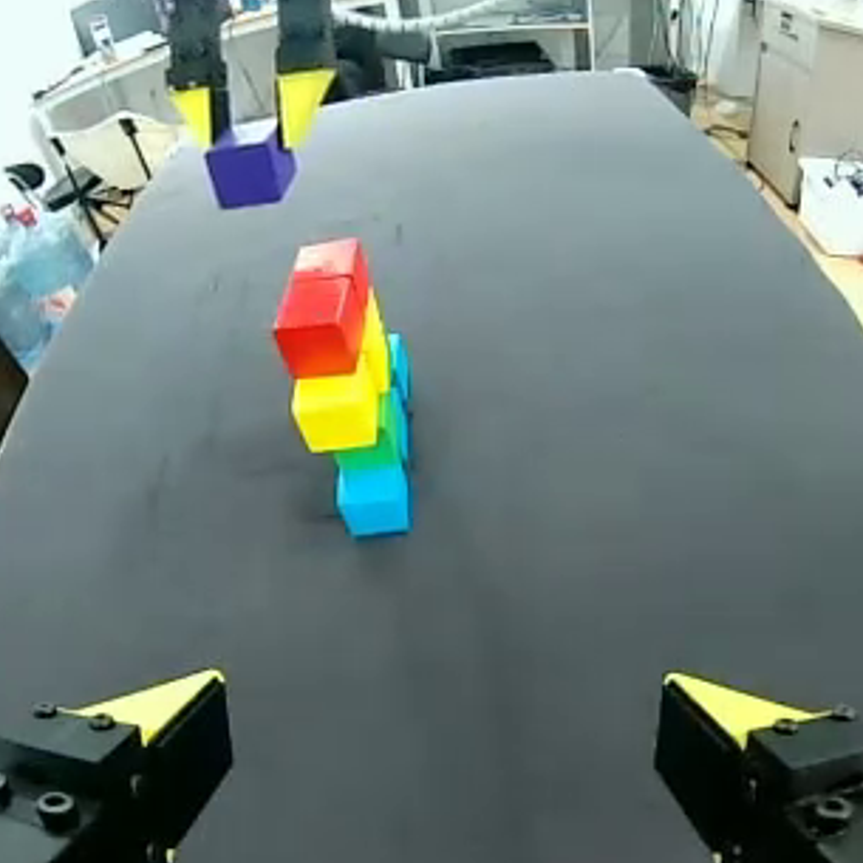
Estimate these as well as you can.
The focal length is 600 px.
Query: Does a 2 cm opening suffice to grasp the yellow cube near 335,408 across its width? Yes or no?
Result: no
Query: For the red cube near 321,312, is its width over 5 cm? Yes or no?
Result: no
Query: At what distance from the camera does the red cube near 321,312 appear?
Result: roughly 23.8 cm
